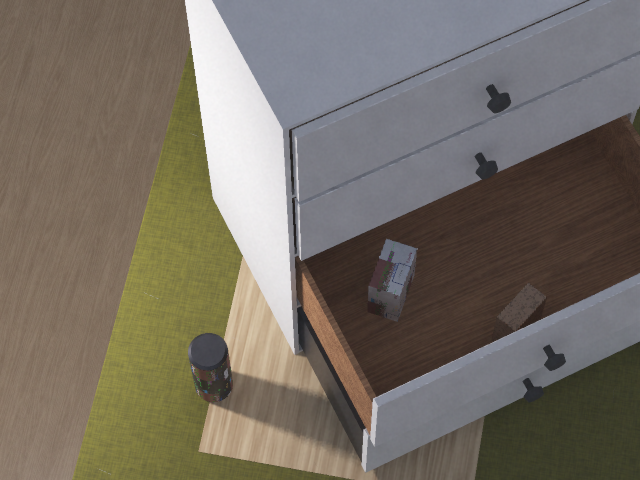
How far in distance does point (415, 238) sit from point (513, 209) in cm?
13.9

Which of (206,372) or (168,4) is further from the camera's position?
(168,4)

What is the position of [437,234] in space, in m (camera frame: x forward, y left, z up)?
(2.278, -0.156, 0.007)

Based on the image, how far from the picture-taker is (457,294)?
7.355 ft

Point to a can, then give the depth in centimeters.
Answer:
[210,367], 224.5 centimeters

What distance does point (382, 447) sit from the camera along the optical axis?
7.361 ft

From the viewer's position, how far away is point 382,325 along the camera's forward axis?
222.4 centimetres

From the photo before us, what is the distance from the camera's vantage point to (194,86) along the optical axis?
257.5 centimetres

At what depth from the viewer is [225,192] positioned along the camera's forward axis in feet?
7.736

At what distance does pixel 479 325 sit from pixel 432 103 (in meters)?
0.441

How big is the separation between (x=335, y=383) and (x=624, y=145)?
1.609 ft

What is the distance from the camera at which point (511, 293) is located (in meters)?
2.242

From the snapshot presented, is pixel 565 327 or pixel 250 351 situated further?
pixel 250 351

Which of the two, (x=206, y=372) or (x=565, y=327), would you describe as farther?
(x=206, y=372)

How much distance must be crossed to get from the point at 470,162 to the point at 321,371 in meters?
0.408

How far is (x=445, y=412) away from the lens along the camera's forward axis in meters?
2.172

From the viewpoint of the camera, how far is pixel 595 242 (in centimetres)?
227.2

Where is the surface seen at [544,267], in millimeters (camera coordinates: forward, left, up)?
(2257, -296, -36)
